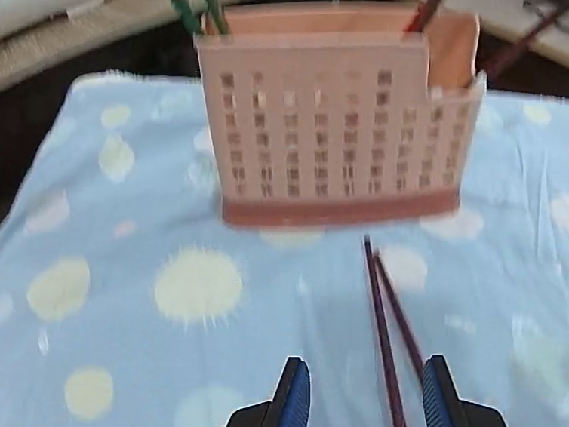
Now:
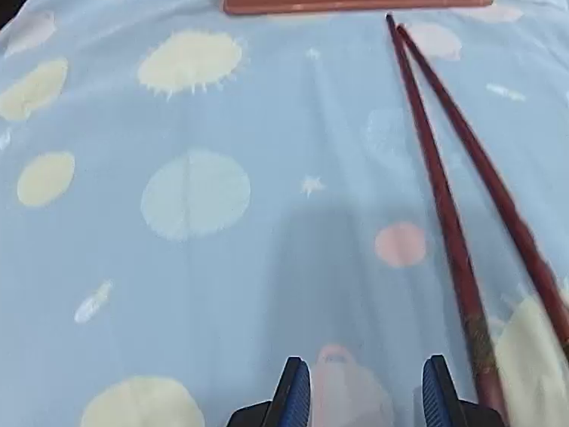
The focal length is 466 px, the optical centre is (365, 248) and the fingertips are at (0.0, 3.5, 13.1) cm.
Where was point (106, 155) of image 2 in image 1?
[140, 379]
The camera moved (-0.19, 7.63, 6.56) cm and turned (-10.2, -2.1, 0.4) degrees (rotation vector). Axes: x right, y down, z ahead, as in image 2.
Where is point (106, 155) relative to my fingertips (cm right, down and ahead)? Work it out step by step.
Same point in image 1: (140, 379)
Lens distortion: too large to triangulate
Depth ≈ 19.0 cm
Right of the camera ≈ -12.0 cm
Down from the camera ≈ -4.3 cm
From the fingertips = (right, down, depth) − fingertips = (-12.0, -4.3, 19.0) − (0.0, 3.5, 13.1) = (-12.0, -7.8, 5.9) cm
Between the fingers? no
